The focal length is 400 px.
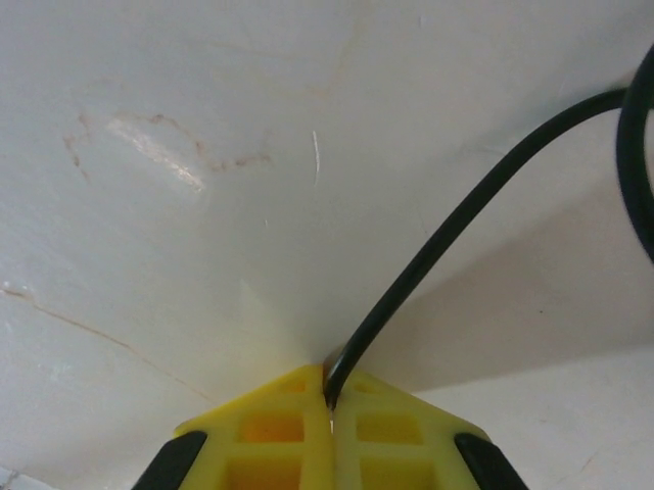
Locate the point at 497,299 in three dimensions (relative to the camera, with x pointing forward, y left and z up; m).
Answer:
(0.085, -0.037, -0.012)

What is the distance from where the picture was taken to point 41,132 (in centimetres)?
7.1

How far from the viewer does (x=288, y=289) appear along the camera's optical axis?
84 mm

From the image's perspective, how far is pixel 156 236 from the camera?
0.260 ft

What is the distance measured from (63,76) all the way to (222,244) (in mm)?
39

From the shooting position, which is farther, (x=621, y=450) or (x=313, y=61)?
(x=621, y=450)

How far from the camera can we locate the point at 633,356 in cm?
9.1

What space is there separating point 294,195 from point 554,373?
7.4cm

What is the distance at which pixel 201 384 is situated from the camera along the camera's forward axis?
9.5cm

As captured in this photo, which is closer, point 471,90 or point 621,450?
point 471,90

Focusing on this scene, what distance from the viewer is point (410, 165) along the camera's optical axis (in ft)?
0.242

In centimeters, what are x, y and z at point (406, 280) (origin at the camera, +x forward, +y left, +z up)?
(8.2, -1.7, -0.7)

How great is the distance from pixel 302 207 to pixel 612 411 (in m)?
0.092

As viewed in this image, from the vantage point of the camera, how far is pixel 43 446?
103 mm

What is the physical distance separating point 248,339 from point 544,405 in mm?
74

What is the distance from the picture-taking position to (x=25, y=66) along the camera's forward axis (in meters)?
0.067

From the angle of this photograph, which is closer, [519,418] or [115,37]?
[115,37]

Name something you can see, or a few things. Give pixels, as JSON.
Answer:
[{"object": "black wire", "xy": [460, 226]}]
